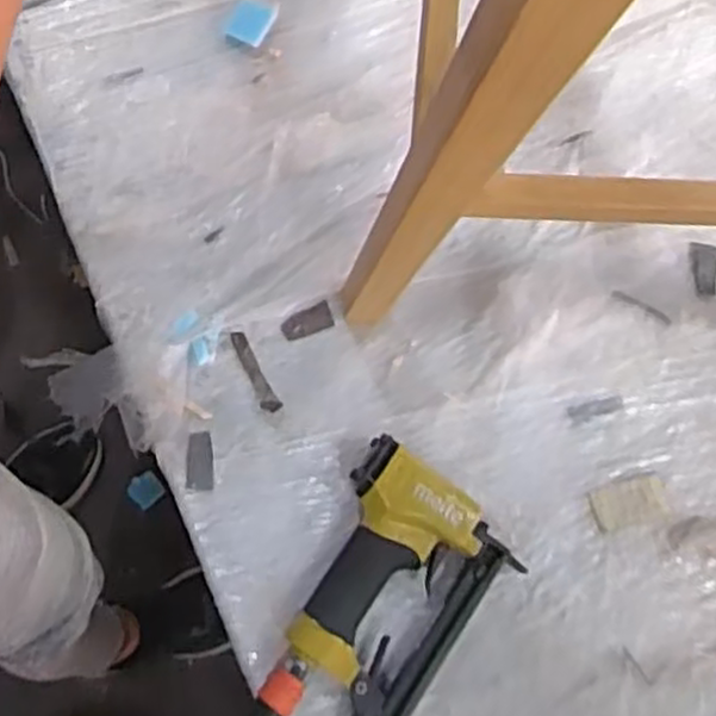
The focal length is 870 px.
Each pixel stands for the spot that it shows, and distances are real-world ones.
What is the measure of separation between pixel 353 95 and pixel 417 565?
407 millimetres

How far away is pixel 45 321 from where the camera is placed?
1277 millimetres

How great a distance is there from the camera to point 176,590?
1.189 meters

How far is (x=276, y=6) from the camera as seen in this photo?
2.615 feet

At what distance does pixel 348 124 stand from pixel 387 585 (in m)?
0.392

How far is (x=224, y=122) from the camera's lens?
0.774 m

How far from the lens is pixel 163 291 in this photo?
0.732m

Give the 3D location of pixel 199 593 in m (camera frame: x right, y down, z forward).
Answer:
(-0.215, 0.312, 1.188)

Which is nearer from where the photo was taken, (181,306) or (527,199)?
(527,199)

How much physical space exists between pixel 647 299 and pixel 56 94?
1.830 ft

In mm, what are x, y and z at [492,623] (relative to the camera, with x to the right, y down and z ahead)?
(97, 198, 717)

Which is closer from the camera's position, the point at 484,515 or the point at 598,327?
the point at 484,515

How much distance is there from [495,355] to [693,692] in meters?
0.282

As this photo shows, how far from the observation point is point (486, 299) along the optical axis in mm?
773

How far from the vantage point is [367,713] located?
2.194 feet

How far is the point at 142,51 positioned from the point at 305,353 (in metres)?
0.325

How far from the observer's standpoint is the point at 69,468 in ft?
4.003

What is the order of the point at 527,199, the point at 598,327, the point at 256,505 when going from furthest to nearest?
the point at 598,327 → the point at 256,505 → the point at 527,199

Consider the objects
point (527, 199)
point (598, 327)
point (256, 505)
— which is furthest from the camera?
point (598, 327)

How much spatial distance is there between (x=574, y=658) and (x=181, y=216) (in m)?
0.467

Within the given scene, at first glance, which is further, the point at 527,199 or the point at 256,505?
the point at 256,505

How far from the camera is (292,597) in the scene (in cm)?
68.5

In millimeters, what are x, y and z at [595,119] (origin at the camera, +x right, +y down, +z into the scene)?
(214, -221, 824)
